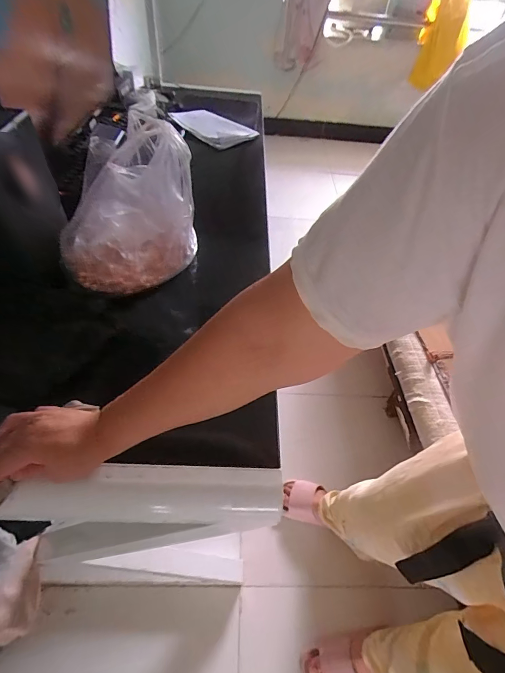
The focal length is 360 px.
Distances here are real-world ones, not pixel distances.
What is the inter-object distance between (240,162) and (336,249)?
36.47 inches

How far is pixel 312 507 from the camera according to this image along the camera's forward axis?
1016 millimetres

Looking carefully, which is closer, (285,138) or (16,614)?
(16,614)

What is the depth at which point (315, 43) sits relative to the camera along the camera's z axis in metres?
2.165

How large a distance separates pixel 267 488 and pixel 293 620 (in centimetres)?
76.4

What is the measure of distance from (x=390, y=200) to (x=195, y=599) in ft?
3.507

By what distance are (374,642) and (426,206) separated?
0.970m

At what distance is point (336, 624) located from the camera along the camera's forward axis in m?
0.920

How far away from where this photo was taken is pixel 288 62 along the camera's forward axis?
2137 millimetres

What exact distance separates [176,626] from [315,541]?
410 millimetres

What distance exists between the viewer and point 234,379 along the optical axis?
1.072 ft

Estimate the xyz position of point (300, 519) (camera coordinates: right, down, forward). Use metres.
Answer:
(0.141, 0.532, 1.038)

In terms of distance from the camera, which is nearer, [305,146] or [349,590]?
[349,590]

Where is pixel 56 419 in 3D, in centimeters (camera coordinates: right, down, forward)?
(-20.8, 8.8, 37.9)

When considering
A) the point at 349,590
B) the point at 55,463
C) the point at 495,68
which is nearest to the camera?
the point at 495,68

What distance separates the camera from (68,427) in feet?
1.204

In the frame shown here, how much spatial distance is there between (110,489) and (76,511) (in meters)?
0.047

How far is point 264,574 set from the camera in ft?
3.181

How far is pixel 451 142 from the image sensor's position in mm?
164

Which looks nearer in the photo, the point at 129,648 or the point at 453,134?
the point at 453,134

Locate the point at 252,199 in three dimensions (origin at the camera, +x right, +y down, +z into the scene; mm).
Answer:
(1, -478, 1247)

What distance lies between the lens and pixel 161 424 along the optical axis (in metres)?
0.361

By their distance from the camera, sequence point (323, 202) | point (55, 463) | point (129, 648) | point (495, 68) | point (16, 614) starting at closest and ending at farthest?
point (495, 68), point (55, 463), point (16, 614), point (129, 648), point (323, 202)
